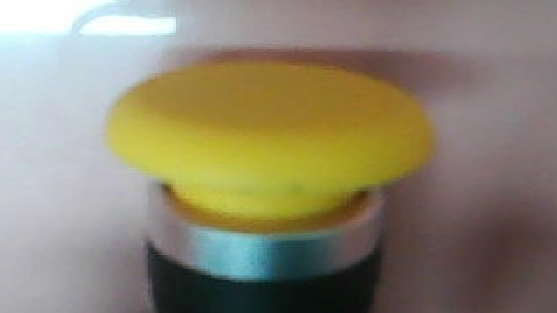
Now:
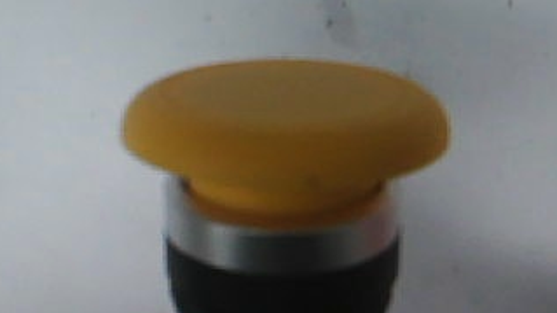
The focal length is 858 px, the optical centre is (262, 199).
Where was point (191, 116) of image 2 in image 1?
moved
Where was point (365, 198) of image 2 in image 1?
moved
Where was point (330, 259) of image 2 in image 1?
moved
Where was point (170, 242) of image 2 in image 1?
moved
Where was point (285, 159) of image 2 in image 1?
moved
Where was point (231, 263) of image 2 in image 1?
moved
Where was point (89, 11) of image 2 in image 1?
out of view
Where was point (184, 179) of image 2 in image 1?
moved
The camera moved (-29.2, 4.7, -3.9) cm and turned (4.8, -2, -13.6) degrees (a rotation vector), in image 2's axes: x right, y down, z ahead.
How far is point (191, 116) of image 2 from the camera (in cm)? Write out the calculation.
In image 1: it moved, so can't triangulate
Estimated depth ~ 9.9 cm
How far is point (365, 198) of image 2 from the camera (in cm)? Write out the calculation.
In image 1: it moved, so can't triangulate
Estimated depth ~ 10.0 cm
